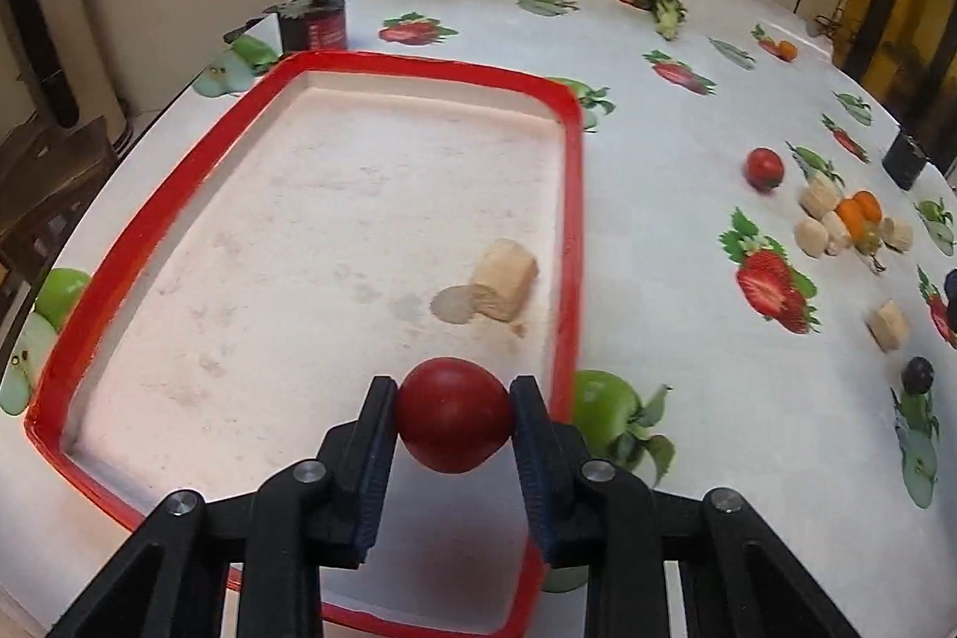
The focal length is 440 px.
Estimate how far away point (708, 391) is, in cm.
17.1
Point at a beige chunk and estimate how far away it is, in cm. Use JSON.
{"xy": [503, 278], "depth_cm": 17.2}
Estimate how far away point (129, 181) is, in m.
0.21
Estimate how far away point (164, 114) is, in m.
0.24
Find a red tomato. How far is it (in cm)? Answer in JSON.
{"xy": [452, 408], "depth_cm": 10.4}
